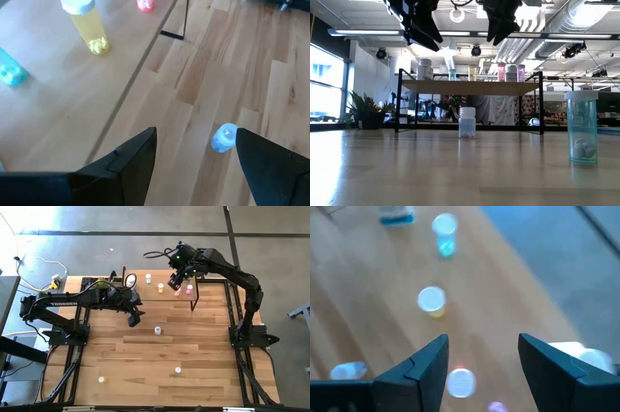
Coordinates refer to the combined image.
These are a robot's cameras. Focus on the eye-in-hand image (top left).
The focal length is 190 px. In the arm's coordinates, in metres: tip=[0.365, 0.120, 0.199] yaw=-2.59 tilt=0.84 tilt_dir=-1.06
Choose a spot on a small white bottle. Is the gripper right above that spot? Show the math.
Small white bottle: pixel (224, 138)
Going straight down, the gripper lands at: (184, 178)
Error right in the picture ≈ 0.056 m
Error up in the picture ≈ 0.049 m
Picture right, in the arm's axes = (cos(yaw), sin(yaw)) = (cos(-2.59), sin(-2.59)) = (-0.852, -0.524)
Picture up, in the arm's axes = (-sin(yaw), cos(yaw)) = (0.524, -0.852)
Move = error right · picture right + error up · picture up = 0.056 · (-0.852, -0.524) + 0.049 · (0.524, -0.852) = (-0.022, -0.071) m
Goal = tip + move = (0.365, 0.120) + (-0.022, -0.071) = (0.343, 0.049) m
Length of the move = √((-0.022)² + (-0.071)²) = 0.074 m
Lined up (within 0.02 m)? 0.074 ≥ 0.02, so no
